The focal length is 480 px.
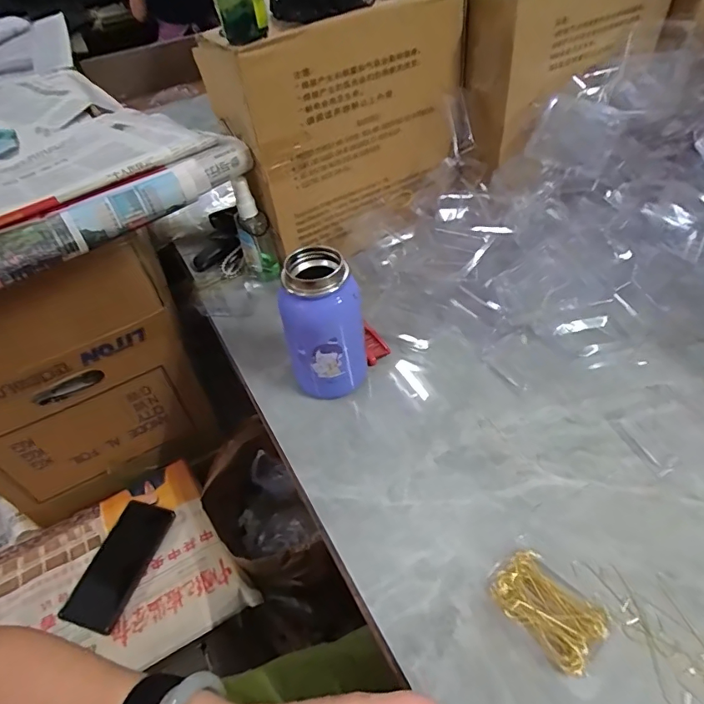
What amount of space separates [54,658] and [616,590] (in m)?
0.385

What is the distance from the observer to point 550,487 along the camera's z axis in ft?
1.327

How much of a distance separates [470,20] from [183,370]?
0.608 meters

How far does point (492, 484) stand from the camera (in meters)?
0.413

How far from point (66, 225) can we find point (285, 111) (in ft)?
0.823

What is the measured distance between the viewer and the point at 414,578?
363 millimetres

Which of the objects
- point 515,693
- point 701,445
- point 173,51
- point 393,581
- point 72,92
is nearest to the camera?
point 515,693

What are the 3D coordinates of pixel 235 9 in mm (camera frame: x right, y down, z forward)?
(-112, -330, 463)

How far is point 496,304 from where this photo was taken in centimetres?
52.5

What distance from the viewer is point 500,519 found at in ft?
1.280

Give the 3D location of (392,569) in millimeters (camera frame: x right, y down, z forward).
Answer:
(31, 167, 369)

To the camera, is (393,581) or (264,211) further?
(264,211)

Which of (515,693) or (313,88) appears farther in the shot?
(313,88)

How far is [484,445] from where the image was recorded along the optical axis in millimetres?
440

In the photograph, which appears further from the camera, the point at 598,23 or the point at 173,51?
the point at 173,51

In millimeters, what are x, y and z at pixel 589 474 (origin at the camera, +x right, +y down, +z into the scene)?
(202, 104, 409)

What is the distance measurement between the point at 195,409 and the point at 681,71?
0.826 metres

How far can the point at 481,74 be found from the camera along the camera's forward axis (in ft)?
1.969

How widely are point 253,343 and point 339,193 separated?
219 mm

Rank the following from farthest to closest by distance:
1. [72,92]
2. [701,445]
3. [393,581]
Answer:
1. [72,92]
2. [701,445]
3. [393,581]

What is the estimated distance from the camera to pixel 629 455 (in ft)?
1.371

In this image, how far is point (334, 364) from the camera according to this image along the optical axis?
453mm

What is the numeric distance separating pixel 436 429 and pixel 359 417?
0.250ft
